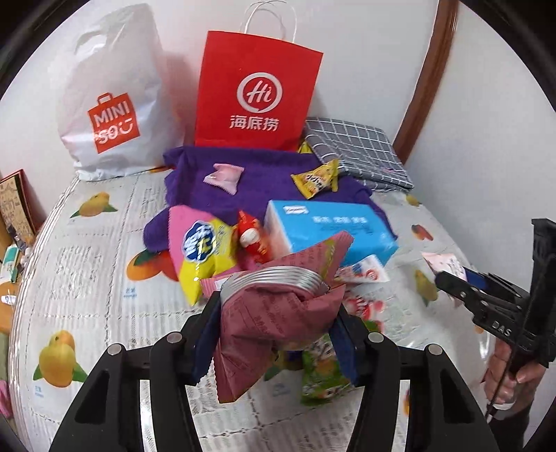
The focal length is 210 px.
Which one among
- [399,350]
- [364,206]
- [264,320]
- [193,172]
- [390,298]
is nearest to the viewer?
[399,350]

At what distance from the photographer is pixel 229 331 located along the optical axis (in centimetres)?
9.1

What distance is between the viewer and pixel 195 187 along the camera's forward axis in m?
0.32

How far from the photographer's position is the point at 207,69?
0.26m

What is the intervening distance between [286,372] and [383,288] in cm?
17.5

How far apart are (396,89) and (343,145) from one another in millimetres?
339

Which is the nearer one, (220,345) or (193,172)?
(220,345)

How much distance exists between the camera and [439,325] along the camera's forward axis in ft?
0.73

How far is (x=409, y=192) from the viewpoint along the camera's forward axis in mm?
543

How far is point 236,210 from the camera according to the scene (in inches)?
9.60

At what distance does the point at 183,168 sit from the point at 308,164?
26.1cm

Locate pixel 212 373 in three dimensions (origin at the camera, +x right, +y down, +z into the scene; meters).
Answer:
(-0.051, 0.111, 0.149)

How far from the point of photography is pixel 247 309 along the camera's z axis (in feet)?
0.30

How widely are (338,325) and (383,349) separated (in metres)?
0.03

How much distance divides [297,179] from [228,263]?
0.26 meters

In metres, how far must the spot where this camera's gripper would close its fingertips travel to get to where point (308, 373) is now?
0.07

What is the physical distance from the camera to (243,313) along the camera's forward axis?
0.303 ft

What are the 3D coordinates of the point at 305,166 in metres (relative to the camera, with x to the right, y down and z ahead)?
(0.070, -0.162, 0.439)

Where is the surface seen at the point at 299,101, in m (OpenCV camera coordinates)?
(0.051, -0.279, 0.359)

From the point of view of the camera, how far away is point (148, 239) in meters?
0.22

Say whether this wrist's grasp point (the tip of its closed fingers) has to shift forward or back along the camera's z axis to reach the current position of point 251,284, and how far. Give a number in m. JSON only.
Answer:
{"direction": "back", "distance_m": 0.033}

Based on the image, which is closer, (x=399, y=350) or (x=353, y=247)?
(x=399, y=350)

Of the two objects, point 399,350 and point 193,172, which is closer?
point 399,350

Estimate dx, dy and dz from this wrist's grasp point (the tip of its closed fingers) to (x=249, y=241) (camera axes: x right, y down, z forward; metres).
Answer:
(-0.024, -0.034, 0.082)

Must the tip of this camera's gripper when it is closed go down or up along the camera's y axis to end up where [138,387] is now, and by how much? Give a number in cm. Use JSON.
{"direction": "down", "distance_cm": 2.3}

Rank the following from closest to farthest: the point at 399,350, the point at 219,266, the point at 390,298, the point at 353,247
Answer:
the point at 399,350, the point at 219,266, the point at 353,247, the point at 390,298

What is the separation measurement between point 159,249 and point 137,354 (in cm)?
17.9
